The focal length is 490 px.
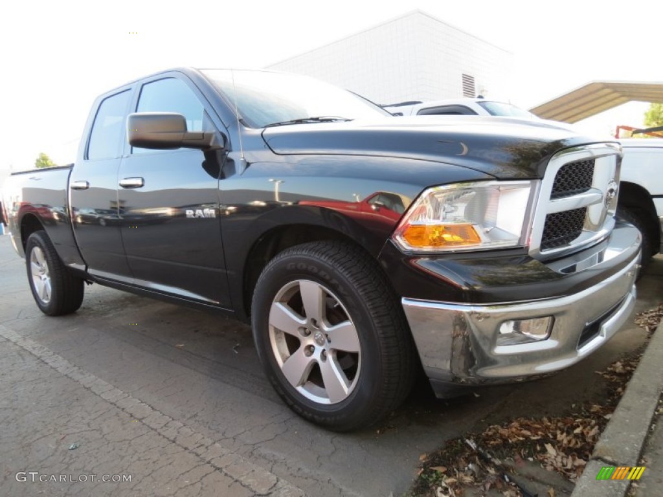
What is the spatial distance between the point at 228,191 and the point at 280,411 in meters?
1.20

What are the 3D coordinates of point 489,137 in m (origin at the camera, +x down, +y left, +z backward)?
(-0.44, -0.62, -1.93)

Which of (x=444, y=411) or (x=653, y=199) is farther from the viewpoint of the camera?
(x=653, y=199)

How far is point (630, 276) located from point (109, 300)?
16.2ft

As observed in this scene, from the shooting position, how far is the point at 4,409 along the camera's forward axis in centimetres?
287

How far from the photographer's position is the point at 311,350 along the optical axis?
2354mm

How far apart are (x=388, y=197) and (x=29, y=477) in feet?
6.61

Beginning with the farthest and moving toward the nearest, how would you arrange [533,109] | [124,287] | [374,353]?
[533,109], [124,287], [374,353]

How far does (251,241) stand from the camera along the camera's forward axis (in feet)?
8.13

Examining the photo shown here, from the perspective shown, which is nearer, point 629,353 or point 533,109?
point 629,353

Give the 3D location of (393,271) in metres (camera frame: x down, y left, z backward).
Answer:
(0.09, -0.24, -1.92)

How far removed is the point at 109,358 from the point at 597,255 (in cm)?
322

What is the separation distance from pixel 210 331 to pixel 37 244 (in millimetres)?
2053

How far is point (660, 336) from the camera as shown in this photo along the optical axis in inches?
112

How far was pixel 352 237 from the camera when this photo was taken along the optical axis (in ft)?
6.73

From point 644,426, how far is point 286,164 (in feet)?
6.23

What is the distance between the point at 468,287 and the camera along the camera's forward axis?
1750 mm

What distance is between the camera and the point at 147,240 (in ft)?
10.3

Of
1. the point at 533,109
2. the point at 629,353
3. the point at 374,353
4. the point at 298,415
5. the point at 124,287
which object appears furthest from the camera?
the point at 533,109

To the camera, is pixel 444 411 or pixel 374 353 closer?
pixel 374 353

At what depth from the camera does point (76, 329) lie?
4.32 m

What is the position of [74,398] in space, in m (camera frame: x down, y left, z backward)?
(0.90, 1.53, -2.92)

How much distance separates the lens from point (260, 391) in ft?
9.46
